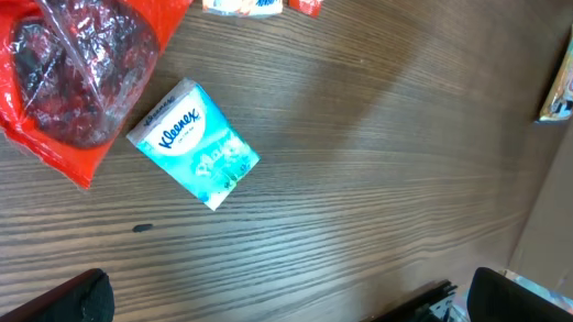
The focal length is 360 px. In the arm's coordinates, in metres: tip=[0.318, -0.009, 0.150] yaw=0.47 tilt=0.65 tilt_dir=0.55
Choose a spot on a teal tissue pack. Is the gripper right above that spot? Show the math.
Teal tissue pack: at (186, 137)
Where the gripper would land: (134, 138)
Gap right in the image ≈ 0.027 m
Gap up in the image ≈ -0.002 m
Image right, in the arm's axes = (cos(yaw), sin(yaw)) = (cos(0.47), sin(0.47)) = (0.892, 0.453)
Image up, in the arm's axes = (-sin(yaw), cos(yaw)) = (-0.453, 0.892)
Move = gap right × image right + gap up × image up = 0.027 × (0.892, 0.453) + (-0.002) × (-0.453, 0.892) = (0.025, 0.010) m
Target = tip + move = (0.318, -0.009) + (0.025, 0.010) = (0.343, 0.001) m
Length of the move = √(0.025² + 0.010²) = 0.027 m
Lined up (within 0.02 m)? 0.027 ≥ 0.02, so no
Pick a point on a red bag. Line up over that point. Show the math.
Red bag: at (56, 29)
Where the gripper would land: (134, 138)
Gap right in the image ≈ -0.030 m
Gap up in the image ≈ 0.061 m
Image right, in the arm's axes = (cos(yaw), sin(yaw)) = (cos(0.47), sin(0.47)) = (0.892, 0.453)
Image up, in the arm's axes = (-sin(yaw), cos(yaw)) = (-0.453, 0.892)
Move = gap right × image right + gap up × image up = -0.030 × (0.892, 0.453) + 0.061 × (-0.453, 0.892) = (-0.054, 0.041) m
Target = tip + move = (0.318, -0.009) + (-0.054, 0.041) = (0.264, 0.032) m
Length of the move = √((-0.054)² + 0.041²) = 0.068 m
Lined up before the move (within 0.02 m)? 0.068 ≥ 0.02, so no
